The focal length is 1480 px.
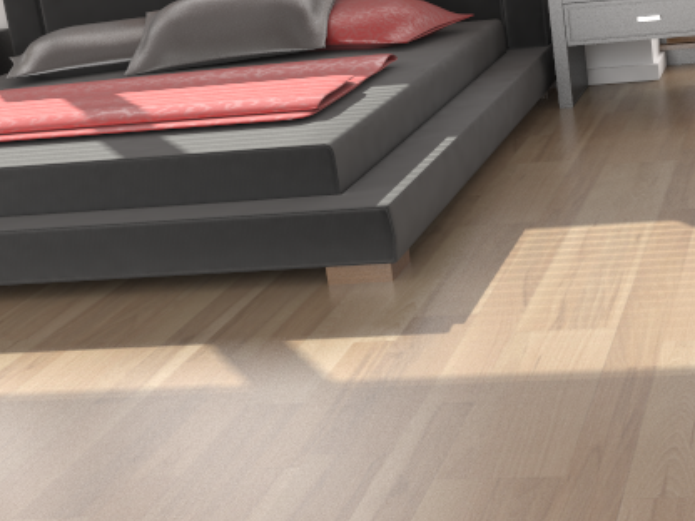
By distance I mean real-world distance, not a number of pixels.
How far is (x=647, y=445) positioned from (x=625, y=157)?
212 cm

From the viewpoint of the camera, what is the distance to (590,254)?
3.45 m

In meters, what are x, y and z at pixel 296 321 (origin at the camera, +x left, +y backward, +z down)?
(0.11, -3.29, 0.13)

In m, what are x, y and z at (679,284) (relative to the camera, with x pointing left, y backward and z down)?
(-0.71, -3.14, 0.05)

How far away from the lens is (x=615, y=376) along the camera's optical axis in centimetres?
268

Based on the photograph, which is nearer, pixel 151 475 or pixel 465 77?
pixel 151 475

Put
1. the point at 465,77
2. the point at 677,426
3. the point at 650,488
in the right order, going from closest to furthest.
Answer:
the point at 650,488 < the point at 677,426 < the point at 465,77

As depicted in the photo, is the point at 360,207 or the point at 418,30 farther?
the point at 418,30

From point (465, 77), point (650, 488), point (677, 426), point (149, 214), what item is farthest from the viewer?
point (465, 77)

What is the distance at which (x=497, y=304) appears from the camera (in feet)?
10.5

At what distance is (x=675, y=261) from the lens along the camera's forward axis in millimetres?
3304

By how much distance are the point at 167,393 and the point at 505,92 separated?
6.76ft

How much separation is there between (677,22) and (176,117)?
1.94 metres

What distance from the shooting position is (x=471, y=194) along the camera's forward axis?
4.19 m

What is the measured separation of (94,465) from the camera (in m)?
2.67

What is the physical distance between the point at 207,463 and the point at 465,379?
0.51 m

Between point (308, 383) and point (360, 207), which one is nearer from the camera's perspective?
point (308, 383)

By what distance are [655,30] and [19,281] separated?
96.3 inches

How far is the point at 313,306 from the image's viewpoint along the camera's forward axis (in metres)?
3.38

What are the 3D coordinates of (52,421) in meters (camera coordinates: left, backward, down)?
(0.55, -2.91, 0.31)

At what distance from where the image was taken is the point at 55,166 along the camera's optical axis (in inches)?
150

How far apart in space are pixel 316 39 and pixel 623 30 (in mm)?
1068

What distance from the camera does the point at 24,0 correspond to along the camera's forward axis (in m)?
6.02
